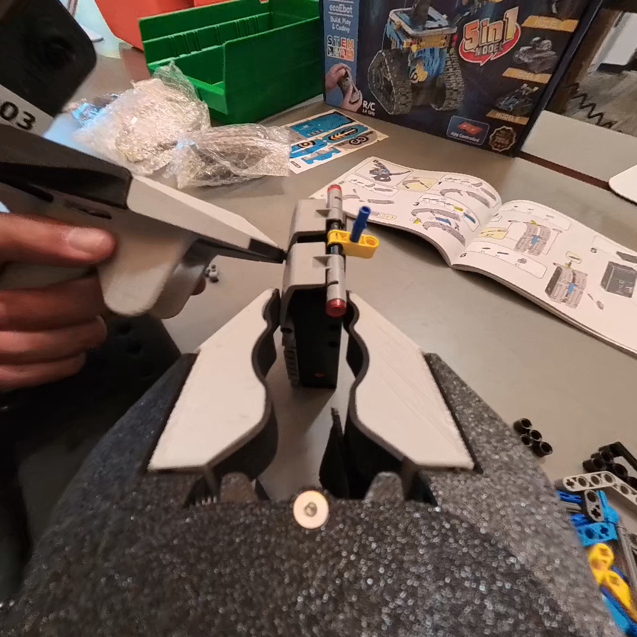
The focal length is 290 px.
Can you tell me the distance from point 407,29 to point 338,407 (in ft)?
1.538

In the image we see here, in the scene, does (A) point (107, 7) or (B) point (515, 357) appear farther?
(A) point (107, 7)

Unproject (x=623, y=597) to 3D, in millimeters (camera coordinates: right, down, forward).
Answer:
(146, 133, 140)

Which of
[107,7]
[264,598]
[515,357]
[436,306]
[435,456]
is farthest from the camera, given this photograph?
[107,7]

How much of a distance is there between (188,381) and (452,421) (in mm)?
71

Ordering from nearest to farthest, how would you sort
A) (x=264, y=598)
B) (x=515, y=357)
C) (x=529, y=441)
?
(x=264, y=598) → (x=529, y=441) → (x=515, y=357)

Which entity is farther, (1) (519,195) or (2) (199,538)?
(1) (519,195)

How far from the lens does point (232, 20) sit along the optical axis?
53.9cm

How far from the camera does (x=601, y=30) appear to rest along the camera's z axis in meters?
1.634

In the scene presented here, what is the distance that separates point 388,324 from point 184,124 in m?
0.444

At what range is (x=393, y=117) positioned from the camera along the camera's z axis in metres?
0.461

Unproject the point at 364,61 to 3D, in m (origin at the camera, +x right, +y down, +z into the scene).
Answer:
(0.067, -0.371, 0.429)

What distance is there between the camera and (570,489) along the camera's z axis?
0.543 feet

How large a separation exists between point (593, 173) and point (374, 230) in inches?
12.13

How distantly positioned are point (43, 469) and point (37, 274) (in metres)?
0.104

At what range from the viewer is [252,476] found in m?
0.073

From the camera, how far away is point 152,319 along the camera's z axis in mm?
227

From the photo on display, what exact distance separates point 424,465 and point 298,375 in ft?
0.442

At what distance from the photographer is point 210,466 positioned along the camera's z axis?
62mm

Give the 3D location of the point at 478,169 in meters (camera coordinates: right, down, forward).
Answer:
(0.209, -0.194, 0.387)

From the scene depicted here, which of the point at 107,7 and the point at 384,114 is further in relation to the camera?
the point at 107,7

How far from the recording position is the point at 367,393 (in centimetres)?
7.9

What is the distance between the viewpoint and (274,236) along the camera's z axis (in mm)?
310
